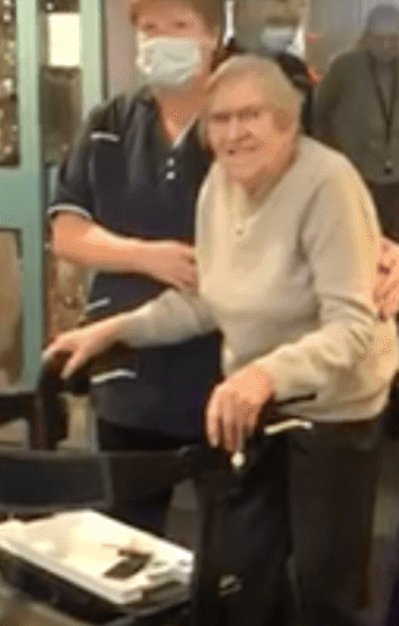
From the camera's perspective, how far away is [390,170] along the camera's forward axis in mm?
6499

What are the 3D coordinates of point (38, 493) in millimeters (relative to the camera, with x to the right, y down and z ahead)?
(-227, 255, 2220)

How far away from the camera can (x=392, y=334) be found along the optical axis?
8.40 ft

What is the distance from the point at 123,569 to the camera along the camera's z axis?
8.37 ft

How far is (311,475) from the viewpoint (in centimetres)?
246

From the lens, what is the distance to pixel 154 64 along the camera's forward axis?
272 cm

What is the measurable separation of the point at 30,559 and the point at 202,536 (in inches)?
13.1

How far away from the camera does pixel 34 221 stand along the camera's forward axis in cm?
449

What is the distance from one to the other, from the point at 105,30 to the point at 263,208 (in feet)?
7.05

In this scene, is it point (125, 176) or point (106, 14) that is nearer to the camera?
point (125, 176)

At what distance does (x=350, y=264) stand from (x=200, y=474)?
1.27ft

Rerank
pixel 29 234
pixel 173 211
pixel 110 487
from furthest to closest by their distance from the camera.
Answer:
pixel 29 234 > pixel 173 211 > pixel 110 487

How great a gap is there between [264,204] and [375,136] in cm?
411

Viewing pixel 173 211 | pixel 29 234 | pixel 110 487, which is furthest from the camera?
pixel 29 234

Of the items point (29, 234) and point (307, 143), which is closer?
point (307, 143)

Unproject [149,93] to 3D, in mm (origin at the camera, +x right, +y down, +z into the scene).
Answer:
(-89, -387, 2787)

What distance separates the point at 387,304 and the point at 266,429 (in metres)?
0.31

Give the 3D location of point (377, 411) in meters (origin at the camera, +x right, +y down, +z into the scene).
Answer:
(0.29, 0.16, 2.55)

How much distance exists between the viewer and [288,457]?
2.47 metres

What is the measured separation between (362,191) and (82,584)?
768 millimetres

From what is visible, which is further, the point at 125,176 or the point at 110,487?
the point at 125,176

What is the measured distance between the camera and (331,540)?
248cm

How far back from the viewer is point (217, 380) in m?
2.70
